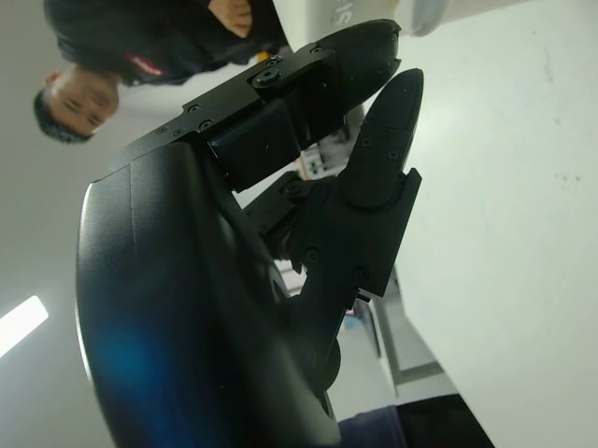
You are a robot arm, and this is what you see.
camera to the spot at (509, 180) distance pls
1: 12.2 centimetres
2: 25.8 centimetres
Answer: 2: 25.8 centimetres
